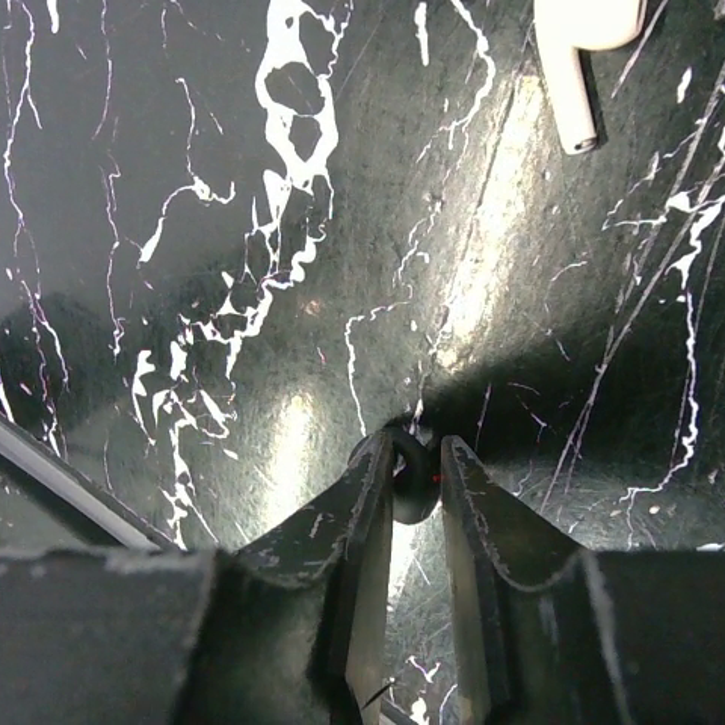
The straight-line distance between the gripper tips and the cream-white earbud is 9.7 cm.
